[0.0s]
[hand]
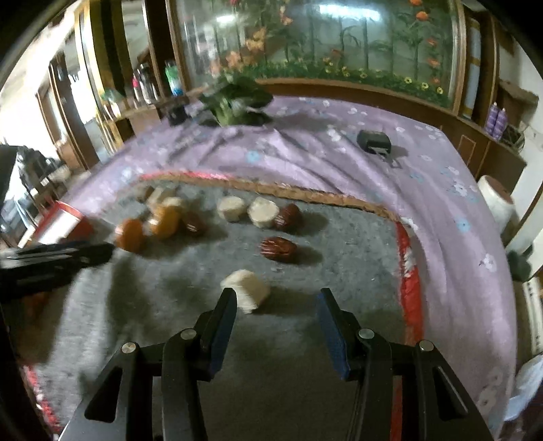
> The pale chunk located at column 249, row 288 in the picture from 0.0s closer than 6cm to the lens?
nope
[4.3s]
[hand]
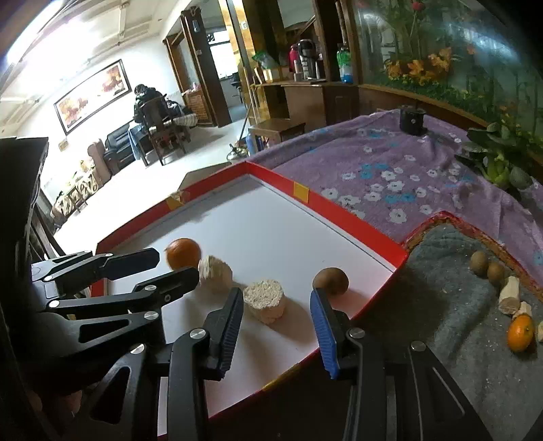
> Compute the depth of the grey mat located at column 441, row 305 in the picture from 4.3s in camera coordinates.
12.8cm
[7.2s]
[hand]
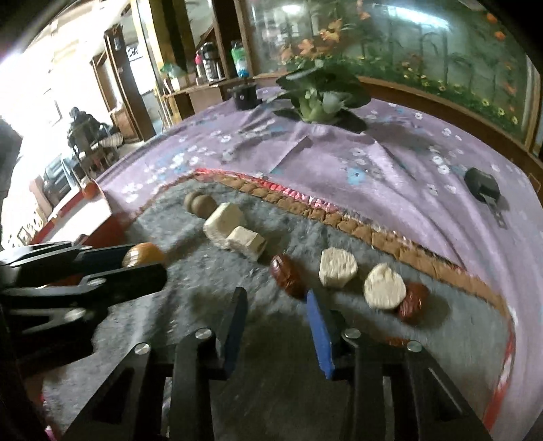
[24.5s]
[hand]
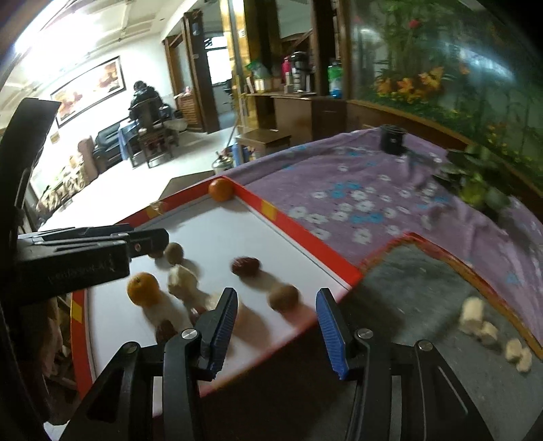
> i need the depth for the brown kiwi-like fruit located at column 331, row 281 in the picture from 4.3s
14.0cm
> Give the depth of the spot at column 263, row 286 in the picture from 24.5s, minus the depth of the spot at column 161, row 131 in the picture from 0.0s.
-28.7cm
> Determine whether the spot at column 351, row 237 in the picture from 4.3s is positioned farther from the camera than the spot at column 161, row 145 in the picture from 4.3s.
nope
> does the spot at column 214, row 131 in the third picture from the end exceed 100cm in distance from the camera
yep
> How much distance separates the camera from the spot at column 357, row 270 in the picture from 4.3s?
16.7cm
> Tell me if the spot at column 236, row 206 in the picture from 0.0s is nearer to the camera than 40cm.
yep
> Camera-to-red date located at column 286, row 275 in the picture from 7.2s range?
13.0cm
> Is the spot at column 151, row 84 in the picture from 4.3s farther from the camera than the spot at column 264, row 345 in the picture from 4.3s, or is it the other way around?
the spot at column 151, row 84 in the picture from 4.3s
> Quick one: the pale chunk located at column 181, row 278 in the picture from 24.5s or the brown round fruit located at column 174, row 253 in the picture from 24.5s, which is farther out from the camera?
the brown round fruit
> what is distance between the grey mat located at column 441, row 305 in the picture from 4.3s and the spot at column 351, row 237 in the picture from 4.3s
10.9cm
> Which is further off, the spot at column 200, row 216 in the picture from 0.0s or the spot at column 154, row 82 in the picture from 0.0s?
the spot at column 154, row 82 in the picture from 0.0s
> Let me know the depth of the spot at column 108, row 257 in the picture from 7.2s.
11.0cm
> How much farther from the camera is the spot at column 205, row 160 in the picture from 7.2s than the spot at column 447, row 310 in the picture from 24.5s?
13.0cm
